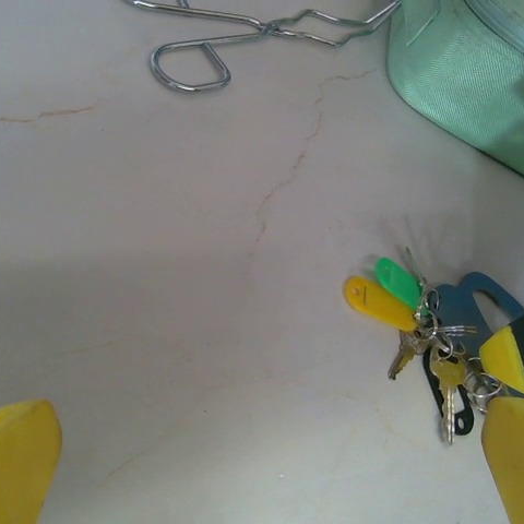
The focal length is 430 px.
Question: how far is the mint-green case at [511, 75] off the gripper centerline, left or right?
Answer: Right 7 in

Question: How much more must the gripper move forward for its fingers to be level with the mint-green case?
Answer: Roughly 10 in

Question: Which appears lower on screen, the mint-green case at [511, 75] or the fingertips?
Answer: The fingertips

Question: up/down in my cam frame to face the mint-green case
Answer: Up

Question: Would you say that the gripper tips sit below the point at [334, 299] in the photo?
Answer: Yes

